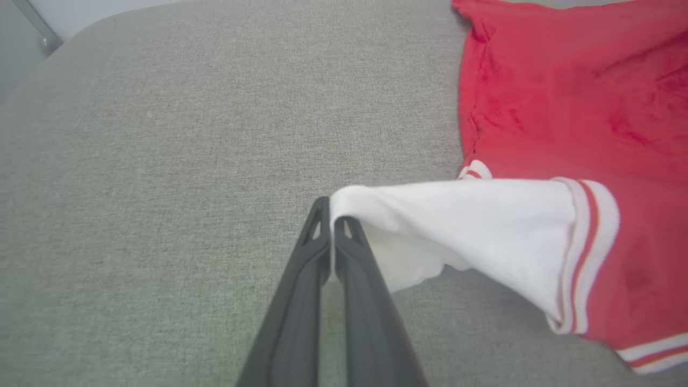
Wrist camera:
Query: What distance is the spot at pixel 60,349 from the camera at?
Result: ~4.8 inches
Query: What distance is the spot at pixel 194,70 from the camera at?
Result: ~9.0 inches
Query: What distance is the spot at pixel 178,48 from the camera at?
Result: ~10.0 inches
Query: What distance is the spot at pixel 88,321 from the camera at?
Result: ~5.0 inches
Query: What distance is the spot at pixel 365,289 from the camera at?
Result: ~2.6 inches
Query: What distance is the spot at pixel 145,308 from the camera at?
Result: ~5.2 inches
